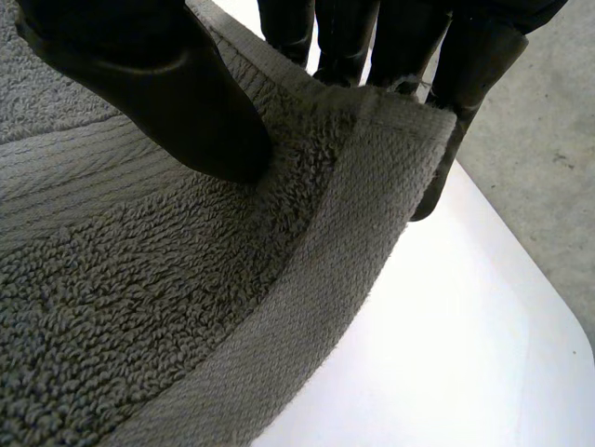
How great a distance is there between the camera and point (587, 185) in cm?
48.2

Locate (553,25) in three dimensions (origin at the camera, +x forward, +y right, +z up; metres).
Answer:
(0.458, 0.328, 0.246)

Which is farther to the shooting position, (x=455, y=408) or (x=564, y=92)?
(x=564, y=92)

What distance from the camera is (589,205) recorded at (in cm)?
48.6

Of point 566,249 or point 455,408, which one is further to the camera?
point 566,249

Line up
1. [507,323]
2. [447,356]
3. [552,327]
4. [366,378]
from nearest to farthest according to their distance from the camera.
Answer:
[366,378] → [447,356] → [507,323] → [552,327]

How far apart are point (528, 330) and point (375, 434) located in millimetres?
286

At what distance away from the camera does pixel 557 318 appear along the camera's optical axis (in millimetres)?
471

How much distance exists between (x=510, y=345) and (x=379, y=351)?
0.636 ft

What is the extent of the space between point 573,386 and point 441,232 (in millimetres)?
219

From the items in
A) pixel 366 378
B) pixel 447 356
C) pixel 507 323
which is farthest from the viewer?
pixel 507 323

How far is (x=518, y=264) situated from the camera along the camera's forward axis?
0.48 metres

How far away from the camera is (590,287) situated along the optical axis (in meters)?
0.51

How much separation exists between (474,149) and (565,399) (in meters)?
0.34

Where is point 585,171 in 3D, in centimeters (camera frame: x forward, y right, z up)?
(47.9, 38.5, 6.4)

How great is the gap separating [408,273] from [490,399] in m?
0.10

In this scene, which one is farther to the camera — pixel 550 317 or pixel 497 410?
pixel 550 317

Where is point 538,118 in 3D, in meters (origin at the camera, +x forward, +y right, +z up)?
(0.493, 0.332, 0.138)

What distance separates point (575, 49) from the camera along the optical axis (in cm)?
45.3

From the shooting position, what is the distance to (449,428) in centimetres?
21.5

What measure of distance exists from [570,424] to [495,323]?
0.373 ft

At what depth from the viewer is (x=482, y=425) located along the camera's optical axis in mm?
238

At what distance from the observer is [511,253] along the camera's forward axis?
492 millimetres
